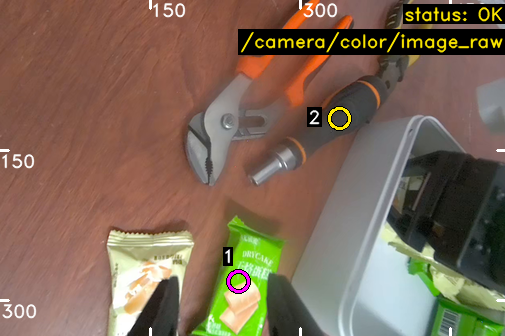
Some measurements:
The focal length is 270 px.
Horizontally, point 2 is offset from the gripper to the right.
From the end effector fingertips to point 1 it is 0.105 m.
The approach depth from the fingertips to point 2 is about 0.144 m.
